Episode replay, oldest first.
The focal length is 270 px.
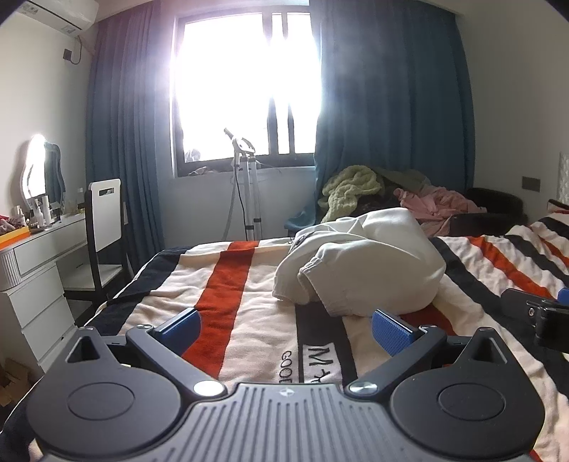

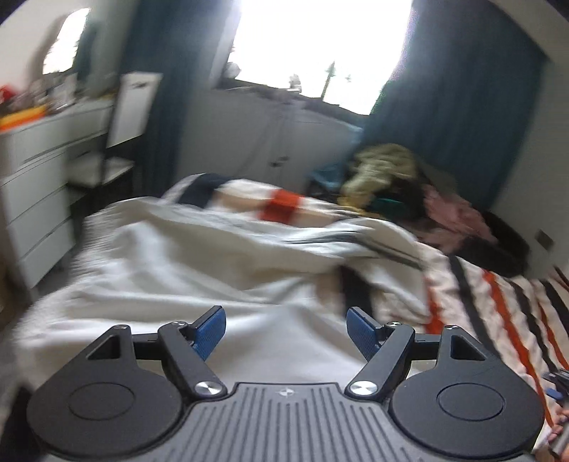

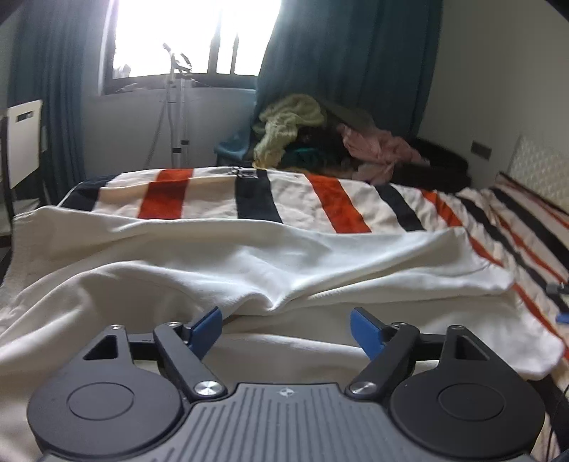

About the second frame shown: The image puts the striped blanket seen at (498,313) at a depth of 68cm.
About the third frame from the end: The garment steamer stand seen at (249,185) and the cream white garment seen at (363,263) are 141cm apart.
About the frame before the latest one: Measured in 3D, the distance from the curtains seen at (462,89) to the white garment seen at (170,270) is 211cm.
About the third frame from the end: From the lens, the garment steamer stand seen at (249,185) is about 175cm away.
